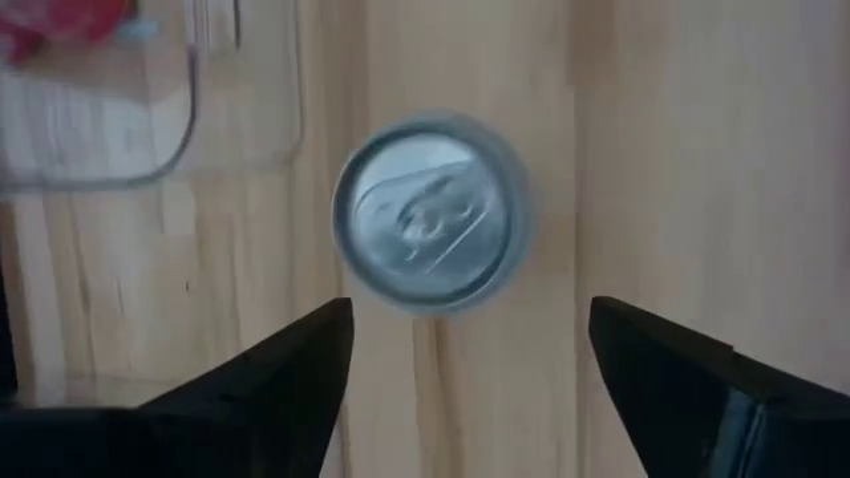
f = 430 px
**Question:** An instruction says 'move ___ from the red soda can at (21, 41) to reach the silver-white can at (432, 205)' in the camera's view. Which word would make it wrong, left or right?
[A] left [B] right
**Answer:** [A]

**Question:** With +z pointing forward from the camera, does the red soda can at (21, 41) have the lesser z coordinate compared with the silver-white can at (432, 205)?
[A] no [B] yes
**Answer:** [A]

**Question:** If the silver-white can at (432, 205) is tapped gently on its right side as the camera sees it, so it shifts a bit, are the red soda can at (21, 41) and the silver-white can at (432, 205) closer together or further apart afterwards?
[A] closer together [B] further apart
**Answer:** [A]

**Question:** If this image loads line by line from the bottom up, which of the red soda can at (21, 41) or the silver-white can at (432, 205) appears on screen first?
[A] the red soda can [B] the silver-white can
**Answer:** [B]

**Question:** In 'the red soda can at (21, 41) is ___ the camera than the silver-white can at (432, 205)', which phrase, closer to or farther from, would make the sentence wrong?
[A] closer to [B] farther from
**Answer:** [A]

